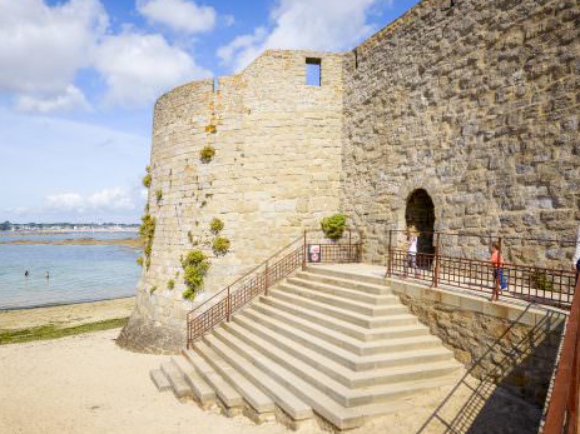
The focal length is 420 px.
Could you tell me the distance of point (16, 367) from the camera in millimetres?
12163

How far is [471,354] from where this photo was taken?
7.61 meters

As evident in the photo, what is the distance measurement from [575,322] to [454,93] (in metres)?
8.18

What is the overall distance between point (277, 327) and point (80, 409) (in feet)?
15.7

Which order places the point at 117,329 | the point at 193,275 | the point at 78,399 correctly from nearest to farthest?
1. the point at 78,399
2. the point at 193,275
3. the point at 117,329

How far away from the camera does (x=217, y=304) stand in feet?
40.1

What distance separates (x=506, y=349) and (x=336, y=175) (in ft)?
28.2

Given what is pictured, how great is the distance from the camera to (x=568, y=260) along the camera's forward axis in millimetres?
8522

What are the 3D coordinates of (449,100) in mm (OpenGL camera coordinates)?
(3855, 2886, -11316)

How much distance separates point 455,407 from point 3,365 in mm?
13075

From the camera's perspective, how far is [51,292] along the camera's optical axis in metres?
31.1

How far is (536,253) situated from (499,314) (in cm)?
253

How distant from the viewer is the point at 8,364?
40.9ft

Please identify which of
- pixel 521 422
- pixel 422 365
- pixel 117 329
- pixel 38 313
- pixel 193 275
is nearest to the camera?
pixel 521 422

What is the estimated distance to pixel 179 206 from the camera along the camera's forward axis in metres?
14.3

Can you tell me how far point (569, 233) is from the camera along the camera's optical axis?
28.2 feet

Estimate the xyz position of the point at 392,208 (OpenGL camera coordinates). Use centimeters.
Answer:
(287, 23, -1284)

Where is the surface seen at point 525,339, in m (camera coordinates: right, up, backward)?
(3.43, -1.84, -6.77)

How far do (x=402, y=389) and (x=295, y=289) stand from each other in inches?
171

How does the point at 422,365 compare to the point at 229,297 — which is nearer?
the point at 422,365

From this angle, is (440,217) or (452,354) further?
(440,217)

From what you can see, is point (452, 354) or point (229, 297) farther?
point (229, 297)

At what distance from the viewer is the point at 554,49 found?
9.14 meters
